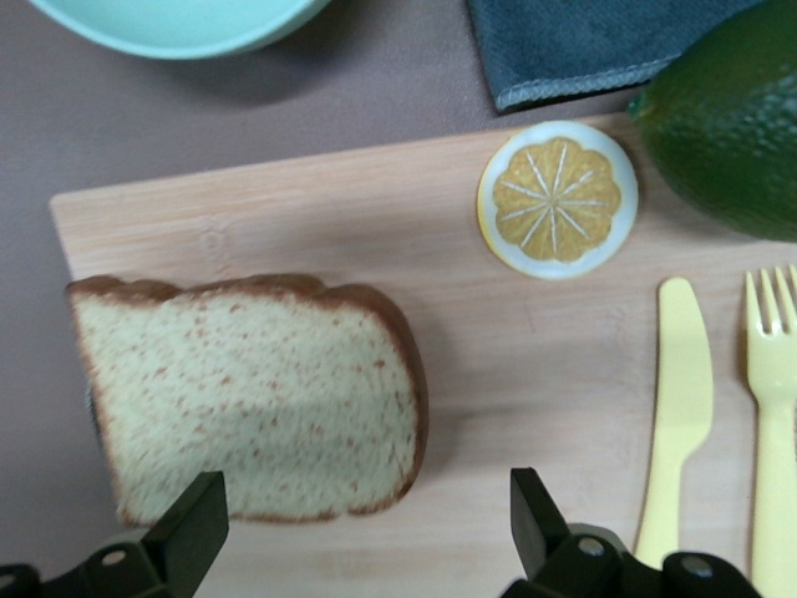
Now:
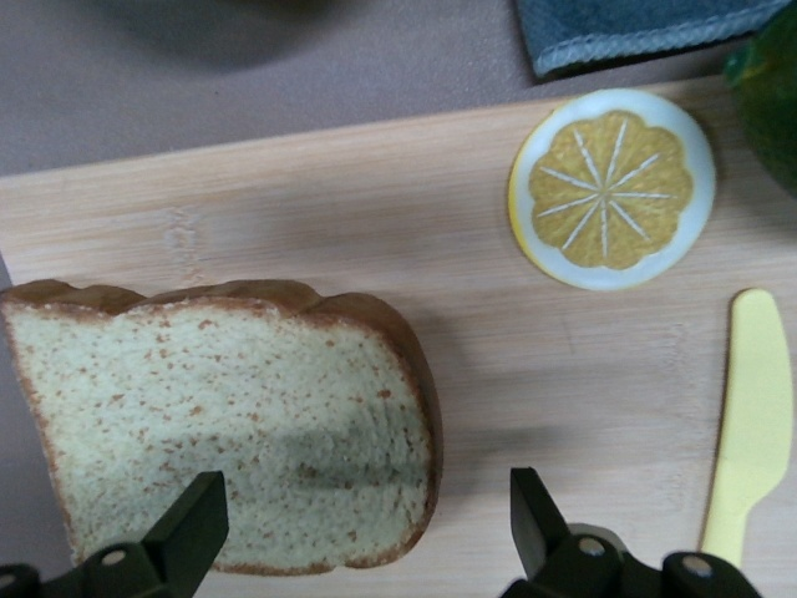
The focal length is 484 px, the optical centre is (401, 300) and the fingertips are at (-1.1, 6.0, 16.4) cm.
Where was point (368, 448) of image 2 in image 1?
[366, 410]
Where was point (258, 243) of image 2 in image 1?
[277, 244]
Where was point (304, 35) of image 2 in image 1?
[314, 78]
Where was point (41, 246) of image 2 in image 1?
[100, 247]
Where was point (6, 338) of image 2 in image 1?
[72, 322]
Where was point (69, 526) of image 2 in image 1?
[116, 482]
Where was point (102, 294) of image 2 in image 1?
[150, 286]
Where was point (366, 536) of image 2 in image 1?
[366, 486]
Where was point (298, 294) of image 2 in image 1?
[309, 284]
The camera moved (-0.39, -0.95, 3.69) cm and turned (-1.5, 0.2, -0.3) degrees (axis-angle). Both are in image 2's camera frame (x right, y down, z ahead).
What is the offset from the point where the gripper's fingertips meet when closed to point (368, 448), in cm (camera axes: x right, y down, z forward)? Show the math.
Match in image 1: (366, 410)
Lens distortion: small
Without the rotation = (366, 410) rotated by (1.5, -0.2, 0.3) degrees = (364, 397)
Disparity in y = 397 - 448 = -51 px
Pixels from centre = 397 - 300 = 97 px
Depth = (focal length · move down - pixels from centre · move ahead) / disparity = (484 · (-0.95) - 97 · 3.69) / (-51) = (-459.8 - 357.93) / (-51) = -817.73 / (-51) = 16.0 cm
Right of the camera = (x - centre x) · depth / focal length = (368 - 401) · 16.0 / 484 = -1.1 cm
Down from the camera = (y - centre y) · depth / focal length = (448 - 300) · 16.0 / 484 = 4.9 cm
From the fingertips = (right, down, depth) - fingertips = (-1.1, 4.9, 16.0) - (-1.1, 6.0, 16.4) = (0.0, -1.1, -0.4) cm
Between the fingers? maybe
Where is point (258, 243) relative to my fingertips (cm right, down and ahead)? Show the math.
Match in image 1: (277, 244)
Lens distortion: small
Without the rotation = (277, 244) rotated by (1.5, -0.2, 0.3) degrees = (275, 230)
Disparity in x = 275 - 258 = 17 px
Pixels from centre = 275 - 401 = -126 px
Depth = (focal length · move right - pixels from centre · move ahead) / disparity = (484 · (-0.39) - (-126) · 3.69) / 17 = (-188.76 - (-464.94)) / 17 = 276.18 / 17 = 16.2 cm
Right of the camera = (x - centre x) · depth / focal length = (258 - 401) · 16.2 / 484 = -4.8 cm
Down from the camera = (y - centre y) · depth / focal length = (243 - 300) · 16.2 / 484 = -1.9 cm
From the fingertips = (right, down, depth) - fingertips = (-4.8, -1.9, 16.2) - (-1.1, 6.0, 16.4) = (-3.7, -7.9, -0.2) cm
Between the fingers? no
